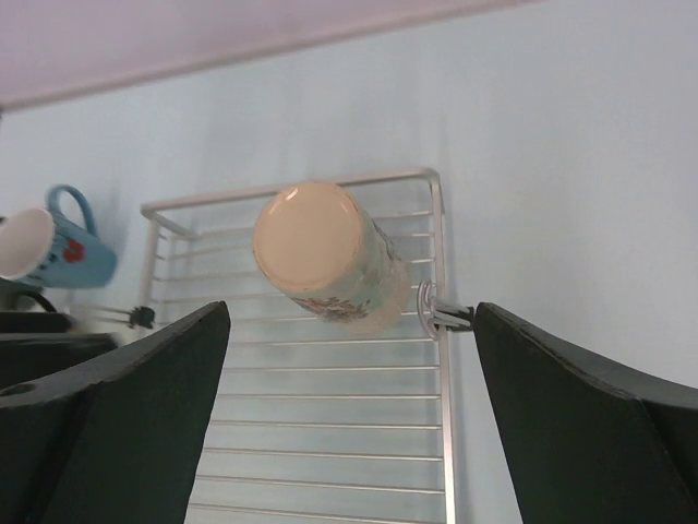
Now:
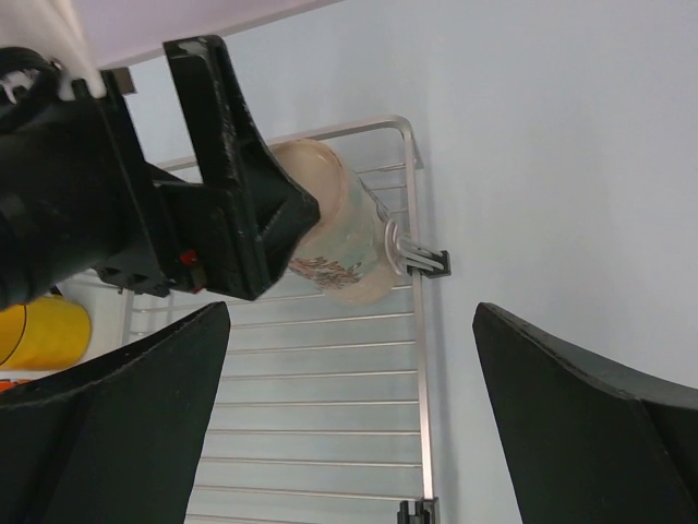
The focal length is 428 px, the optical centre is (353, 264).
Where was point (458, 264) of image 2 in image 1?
hidden
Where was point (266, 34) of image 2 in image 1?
[286, 72]
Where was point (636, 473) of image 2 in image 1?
on the gripper
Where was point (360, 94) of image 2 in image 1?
[381, 139]
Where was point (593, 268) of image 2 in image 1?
[614, 328]
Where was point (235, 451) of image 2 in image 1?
[247, 500]
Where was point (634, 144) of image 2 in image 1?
[653, 207]
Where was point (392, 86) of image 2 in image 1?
[413, 134]
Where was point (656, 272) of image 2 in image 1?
[676, 335]
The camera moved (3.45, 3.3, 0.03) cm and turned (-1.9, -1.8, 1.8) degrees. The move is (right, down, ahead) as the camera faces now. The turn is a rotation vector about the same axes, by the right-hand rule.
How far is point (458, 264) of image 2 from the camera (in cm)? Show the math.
Match in image 1: hidden, so can't triangulate
Depth by eye: about 39.9 cm
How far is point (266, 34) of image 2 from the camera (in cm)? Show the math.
Match in image 1: (286, 72)
Lens distortion: small
With the camera's turn undone = (286, 72) rotated by (1.9, 1.8, -1.8) degrees = (293, 58)
Shift in x = 293 - 266 = 27 px
Pixels from centre = 293 - 353 = -60 px
Depth = (focal length * move right - pixels from centre * move ahead) / shift = (428 * 3.45 - (-60) * 0.03) / 27 = (1476.6 - (-1.8)) / 27 = 1478.4 / 27 = 54.8 cm
